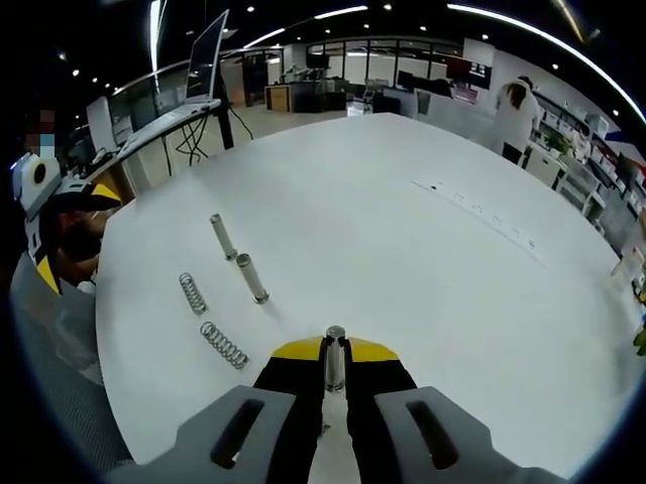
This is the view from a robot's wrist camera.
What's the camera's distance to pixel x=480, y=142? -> About 0.85 meters
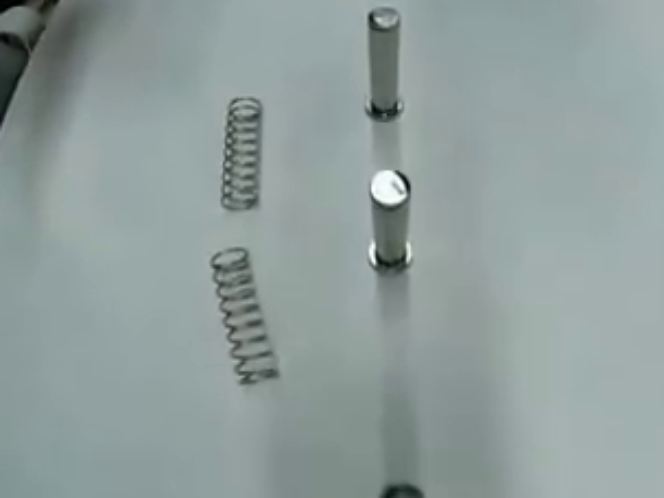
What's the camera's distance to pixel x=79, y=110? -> About 0.24 meters
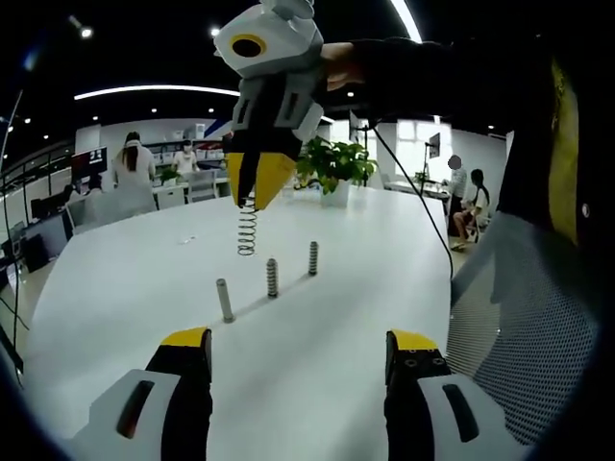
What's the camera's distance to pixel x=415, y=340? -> About 0.09 meters
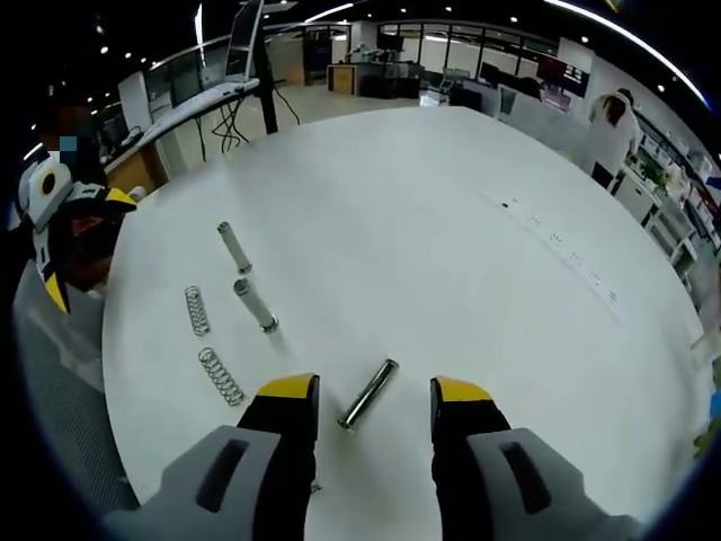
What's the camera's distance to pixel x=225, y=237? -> About 0.18 meters
